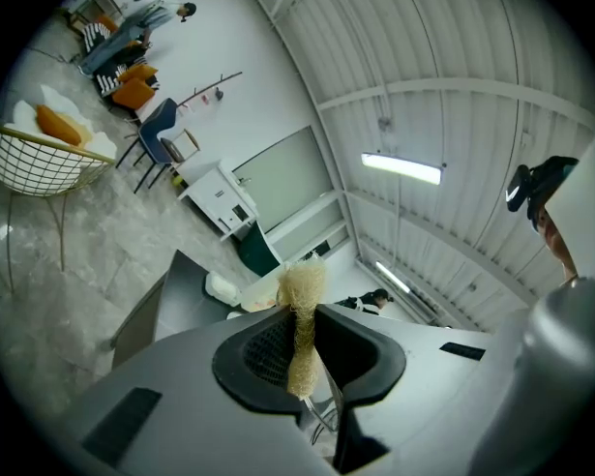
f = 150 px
camera range to point <211, 167> (m):
2.13
deeper of point <251, 109> and point <406, 235>:
point <406, 235>
point <387, 172>-point <374, 112> closer to camera:
point <374, 112>
point <231, 291> observed depth (m):
0.42
